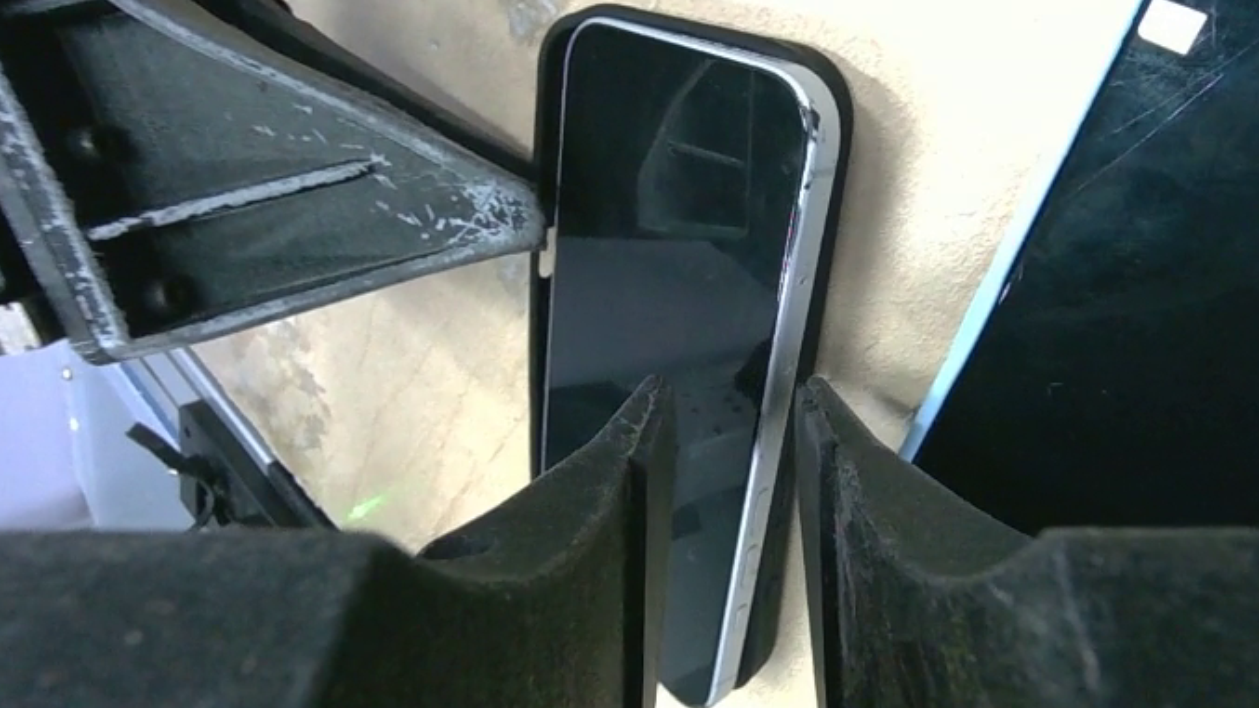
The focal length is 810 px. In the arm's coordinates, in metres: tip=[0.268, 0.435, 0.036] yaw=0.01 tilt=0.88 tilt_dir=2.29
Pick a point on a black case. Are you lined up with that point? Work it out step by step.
Black case: pixel (796, 54)
Going straight down, the gripper lands at: (766, 378)
Error right in the picture ≈ 0.003 m
Error up in the picture ≈ 0.060 m
Picture right, in the arm's axes = (cos(yaw), sin(yaw)) = (cos(0.01), sin(0.01)) = (1.000, 0.010)
Picture up, in the arm's axes = (-sin(yaw), cos(yaw)) = (-0.010, 1.000)
Move = error right · picture right + error up · picture up = 0.003 · (1.000, 0.010) + 0.060 · (-0.010, 1.000) = (0.002, 0.060) m
Goal = tip + move = (0.268, 0.435) + (0.002, 0.060) = (0.270, 0.495) m
Distance to move = √(0.002² + 0.060²) = 0.060 m
Lined up (within 0.02 m)? 0.060 ≥ 0.02, so no
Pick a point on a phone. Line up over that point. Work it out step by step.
Phone: pixel (692, 112)
Going straight down, the gripper lands at: (766, 378)
Error right in the picture ≈ -0.017 m
Error up in the picture ≈ 0.050 m
Picture right, in the arm's axes = (cos(yaw), sin(yaw)) = (cos(0.01), sin(0.01)) = (1.000, 0.010)
Picture up, in the arm's axes = (-sin(yaw), cos(yaw)) = (-0.010, 1.000)
Move = error right · picture right + error up · picture up = -0.017 · (1.000, 0.010) + 0.050 · (-0.010, 1.000) = (-0.018, 0.050) m
Goal = tip + move = (0.268, 0.435) + (-0.018, 0.050) = (0.250, 0.485) m
Distance to move = √((-0.018)² + 0.050²) = 0.053 m
Already lined up (within 0.02 m)? 0.053 ≥ 0.02, so no
